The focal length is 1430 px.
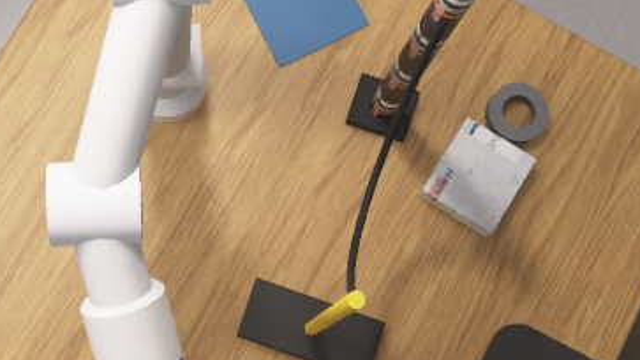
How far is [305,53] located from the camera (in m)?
1.384

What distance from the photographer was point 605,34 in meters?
2.329

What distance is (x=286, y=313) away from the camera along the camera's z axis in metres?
1.332

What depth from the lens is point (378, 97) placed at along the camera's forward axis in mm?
1320

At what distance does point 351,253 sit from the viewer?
1.137 m

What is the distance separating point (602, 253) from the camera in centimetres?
138.5

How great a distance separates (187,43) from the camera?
1150 millimetres

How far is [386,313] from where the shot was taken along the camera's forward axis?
4.450ft
